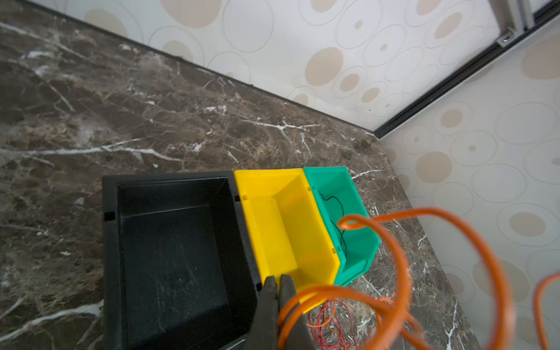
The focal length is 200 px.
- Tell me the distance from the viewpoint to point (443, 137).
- 66.4 centimeters.
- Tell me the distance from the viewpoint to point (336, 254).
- 26.9 centimeters.
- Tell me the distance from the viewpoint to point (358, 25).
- 44.8 centimeters.
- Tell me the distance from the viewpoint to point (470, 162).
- 60.6 centimeters.
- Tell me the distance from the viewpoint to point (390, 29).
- 47.0 centimeters.
